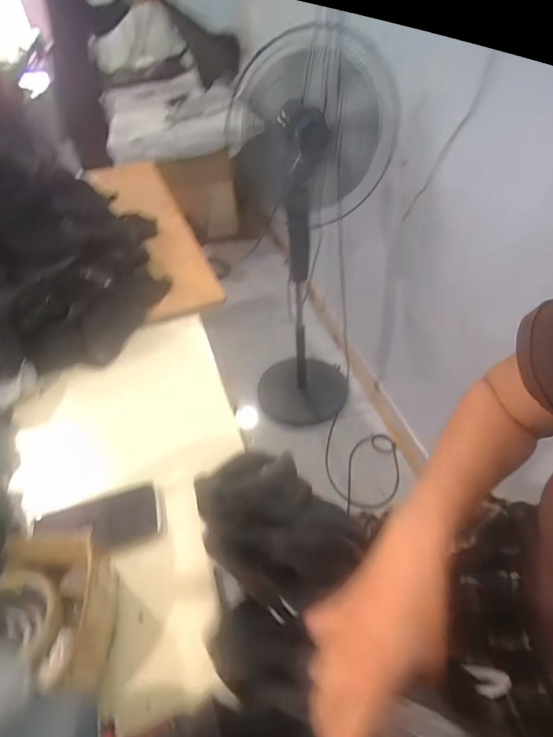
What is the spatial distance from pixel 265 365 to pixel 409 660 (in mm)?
1574

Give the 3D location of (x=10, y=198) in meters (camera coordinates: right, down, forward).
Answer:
(-0.476, -0.305, 0.724)

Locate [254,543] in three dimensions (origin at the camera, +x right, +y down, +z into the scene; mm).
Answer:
(-24, 190, 438)

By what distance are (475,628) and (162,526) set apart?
360mm

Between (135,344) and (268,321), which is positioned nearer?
(135,344)

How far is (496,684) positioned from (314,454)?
1.277 m

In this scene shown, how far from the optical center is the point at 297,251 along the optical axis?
1.237 meters

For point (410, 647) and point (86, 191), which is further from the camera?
point (86, 191)

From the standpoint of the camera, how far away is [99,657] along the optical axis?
1.276ft

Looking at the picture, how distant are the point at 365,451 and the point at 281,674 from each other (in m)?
1.165

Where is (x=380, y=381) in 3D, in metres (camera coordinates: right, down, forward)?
(0.407, 0.050, 1.590)

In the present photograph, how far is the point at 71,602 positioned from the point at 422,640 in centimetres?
35.7

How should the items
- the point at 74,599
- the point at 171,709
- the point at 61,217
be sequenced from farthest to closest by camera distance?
the point at 61,217
the point at 74,599
the point at 171,709

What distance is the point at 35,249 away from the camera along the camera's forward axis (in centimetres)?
77.9

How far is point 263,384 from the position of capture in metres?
1.578

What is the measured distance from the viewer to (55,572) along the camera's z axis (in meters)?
0.441

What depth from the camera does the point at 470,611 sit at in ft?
1.184

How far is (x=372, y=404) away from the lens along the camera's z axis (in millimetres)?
1647

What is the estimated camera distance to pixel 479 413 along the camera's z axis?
0.394 meters

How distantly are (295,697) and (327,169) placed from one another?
1116mm

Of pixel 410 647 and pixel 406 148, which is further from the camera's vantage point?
pixel 406 148

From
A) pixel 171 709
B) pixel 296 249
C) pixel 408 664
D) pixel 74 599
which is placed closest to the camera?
pixel 408 664

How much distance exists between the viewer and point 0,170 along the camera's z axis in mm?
707
